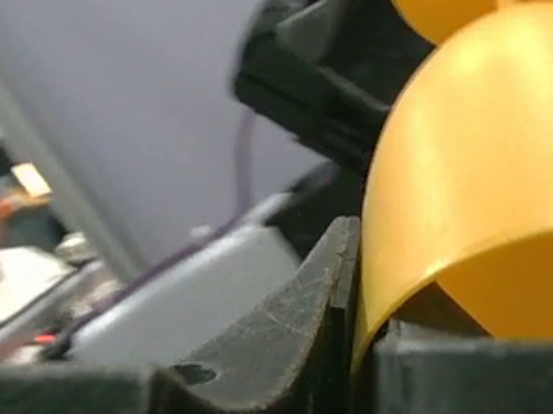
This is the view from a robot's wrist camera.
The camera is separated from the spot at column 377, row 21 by 33.1 centimetres.
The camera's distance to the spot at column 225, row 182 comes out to 80.2 centimetres.
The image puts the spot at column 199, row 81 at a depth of 77.0 centimetres.
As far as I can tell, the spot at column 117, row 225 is 84.1 centimetres from the camera.
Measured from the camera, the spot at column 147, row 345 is 50.4 centimetres away.
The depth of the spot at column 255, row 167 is 79.1 centimetres.
